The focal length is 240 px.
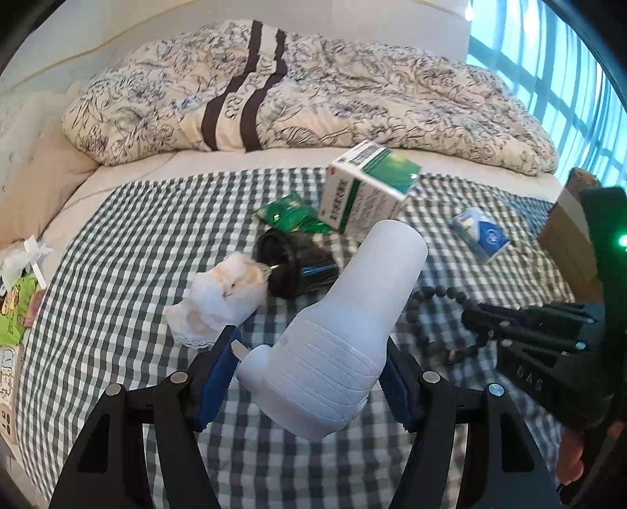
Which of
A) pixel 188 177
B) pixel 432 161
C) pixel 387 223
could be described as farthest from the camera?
pixel 432 161

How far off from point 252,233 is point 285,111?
297 mm

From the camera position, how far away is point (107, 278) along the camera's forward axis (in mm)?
218

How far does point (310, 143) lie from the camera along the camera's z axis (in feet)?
1.368

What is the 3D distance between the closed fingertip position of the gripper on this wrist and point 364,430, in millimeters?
91

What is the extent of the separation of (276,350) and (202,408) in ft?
0.109

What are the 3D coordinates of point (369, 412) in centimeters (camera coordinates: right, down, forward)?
(4.8, 10.6, 15.1)

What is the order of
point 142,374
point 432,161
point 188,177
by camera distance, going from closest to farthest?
point 142,374 → point 188,177 → point 432,161

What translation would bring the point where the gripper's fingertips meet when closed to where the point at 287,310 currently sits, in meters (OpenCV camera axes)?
(-0.014, 0.001, 0.076)

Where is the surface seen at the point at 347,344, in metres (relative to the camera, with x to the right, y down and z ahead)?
(0.014, 0.025, 0.076)

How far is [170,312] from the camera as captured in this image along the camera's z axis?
0.162m

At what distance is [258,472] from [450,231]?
325mm

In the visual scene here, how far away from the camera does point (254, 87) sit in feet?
1.565

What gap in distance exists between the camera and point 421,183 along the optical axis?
0.331m

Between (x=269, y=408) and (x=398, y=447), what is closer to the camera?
(x=269, y=408)

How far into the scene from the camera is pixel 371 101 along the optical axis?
0.415 m

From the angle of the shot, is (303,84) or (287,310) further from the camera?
(303,84)

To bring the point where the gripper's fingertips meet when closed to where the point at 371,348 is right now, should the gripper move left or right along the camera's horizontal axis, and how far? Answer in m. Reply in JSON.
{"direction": "right", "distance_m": 0.023}

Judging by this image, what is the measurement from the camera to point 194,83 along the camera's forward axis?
1.589 feet

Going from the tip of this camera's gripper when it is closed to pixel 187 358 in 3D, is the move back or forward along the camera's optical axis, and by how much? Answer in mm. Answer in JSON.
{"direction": "forward", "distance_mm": 45}

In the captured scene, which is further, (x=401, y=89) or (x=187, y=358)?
(x=401, y=89)

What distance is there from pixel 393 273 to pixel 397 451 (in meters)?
0.133

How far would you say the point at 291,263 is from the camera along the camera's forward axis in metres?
0.195

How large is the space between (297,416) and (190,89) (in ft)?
2.478

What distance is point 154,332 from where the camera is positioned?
7.36 inches

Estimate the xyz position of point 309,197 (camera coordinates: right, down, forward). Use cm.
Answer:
(0.6, -9.4, 30.9)

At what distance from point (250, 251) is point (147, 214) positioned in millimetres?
194
